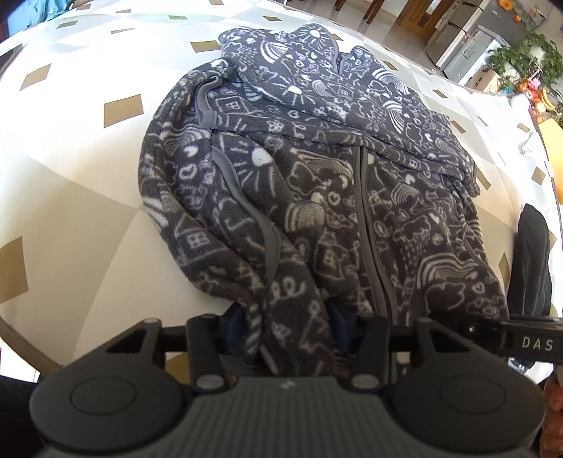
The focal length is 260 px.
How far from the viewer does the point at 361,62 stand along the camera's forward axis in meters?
0.346

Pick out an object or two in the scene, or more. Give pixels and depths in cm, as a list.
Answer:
- white diamond-patterned desk (70, 183): 15.1 cm

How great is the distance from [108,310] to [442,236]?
26.9 centimetres

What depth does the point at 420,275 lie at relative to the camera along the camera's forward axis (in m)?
0.195

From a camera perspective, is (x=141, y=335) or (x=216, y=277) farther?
(x=216, y=277)

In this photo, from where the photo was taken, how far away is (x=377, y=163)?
0.797 feet

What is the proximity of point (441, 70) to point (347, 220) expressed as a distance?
9.322 feet

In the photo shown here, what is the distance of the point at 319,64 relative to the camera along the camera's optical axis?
0.979 ft

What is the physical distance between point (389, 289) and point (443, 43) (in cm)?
310.0

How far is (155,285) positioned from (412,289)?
187 millimetres

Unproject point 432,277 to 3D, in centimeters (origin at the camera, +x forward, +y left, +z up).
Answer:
(19.3, -12.0, -2.9)

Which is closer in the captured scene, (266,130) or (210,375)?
(210,375)

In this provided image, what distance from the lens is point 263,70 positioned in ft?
0.819

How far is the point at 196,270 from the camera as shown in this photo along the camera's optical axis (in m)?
0.145

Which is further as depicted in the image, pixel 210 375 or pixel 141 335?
pixel 141 335

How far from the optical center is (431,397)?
0.049m

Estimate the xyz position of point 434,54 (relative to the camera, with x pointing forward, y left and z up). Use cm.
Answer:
(192.8, -156.1, 201.1)

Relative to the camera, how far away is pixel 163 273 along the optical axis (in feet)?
0.499
